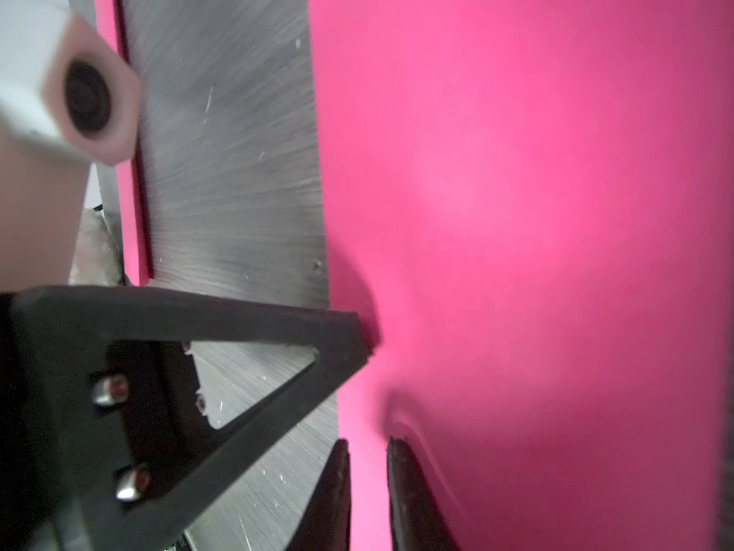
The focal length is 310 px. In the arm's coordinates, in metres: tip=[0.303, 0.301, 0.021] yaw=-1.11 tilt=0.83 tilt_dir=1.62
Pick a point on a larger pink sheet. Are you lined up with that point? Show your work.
Larger pink sheet: pixel (535, 134)
Going straight down, the gripper lands at: (391, 446)
Offset right in the picture ≈ 0.037 m
Offset up in the picture ≈ 0.081 m
Picture right, in the arm's axes = (cos(yaw), sin(yaw)) = (cos(-1.11), sin(-1.11)) = (0.445, -0.896)
Picture up, in the arm's axes = (-sin(yaw), cos(yaw)) = (0.896, 0.445)
Move = offset right × picture right + offset up × picture up = 0.037 × (0.445, -0.896) + 0.081 × (0.896, 0.445) = (0.089, 0.003) m
Goal = tip + move = (0.303, 0.301) + (0.089, 0.003) = (0.392, 0.304) m
Distance to move = √(0.089² + 0.003²) = 0.089 m
Lined up (within 0.02 m)? 0.089 ≥ 0.02, so no
